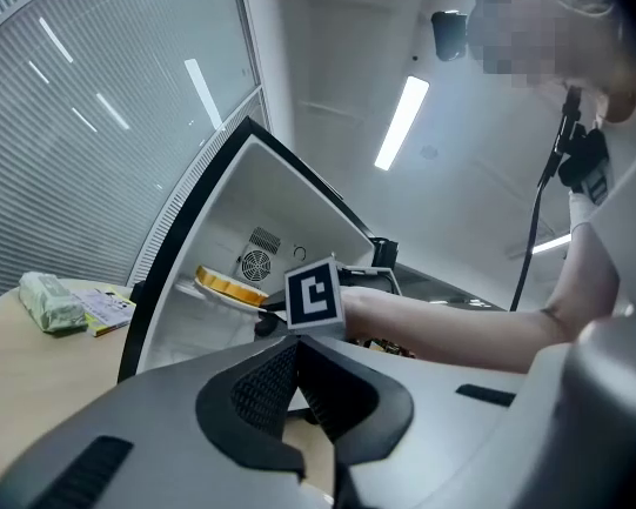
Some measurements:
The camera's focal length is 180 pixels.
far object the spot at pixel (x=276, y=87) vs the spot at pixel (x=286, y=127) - the spot at pixel (x=286, y=127)
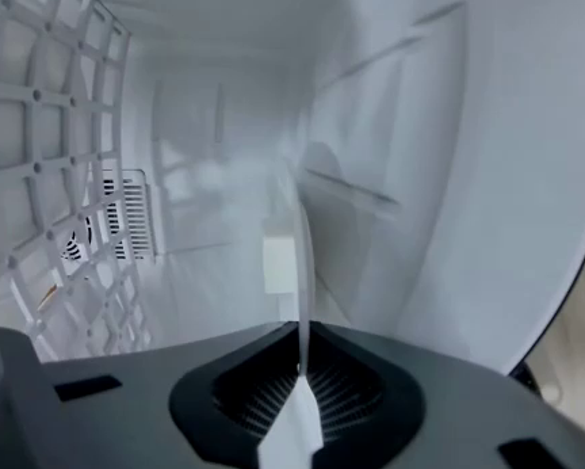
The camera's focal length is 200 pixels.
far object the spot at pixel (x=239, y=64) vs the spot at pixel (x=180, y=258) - the spot at pixel (x=180, y=258)
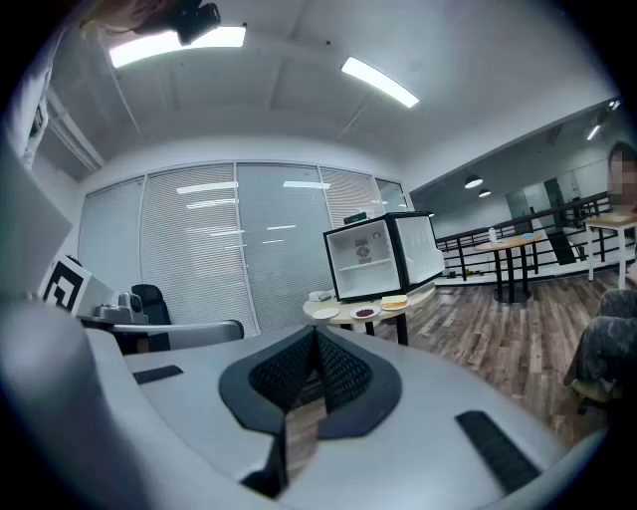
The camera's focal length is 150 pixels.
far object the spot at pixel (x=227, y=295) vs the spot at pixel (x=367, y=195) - the spot at pixel (x=367, y=195)
